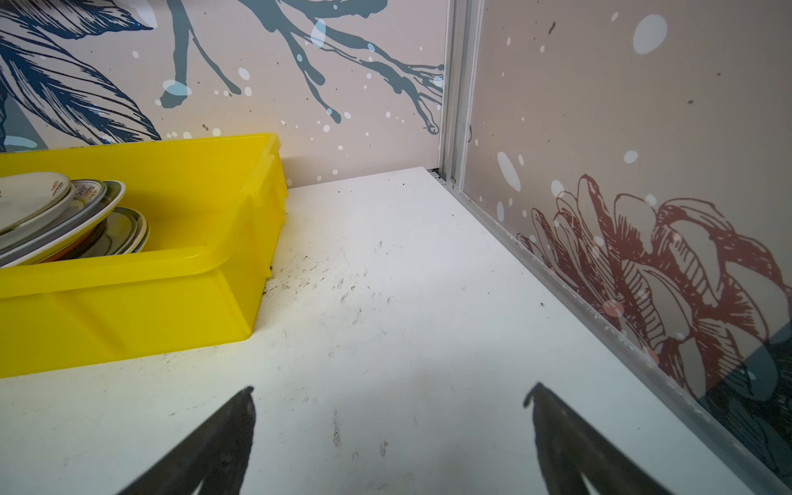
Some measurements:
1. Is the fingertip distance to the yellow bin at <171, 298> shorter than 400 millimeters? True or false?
true
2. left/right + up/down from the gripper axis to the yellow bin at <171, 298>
155 millimeters left / 29 millimeters down
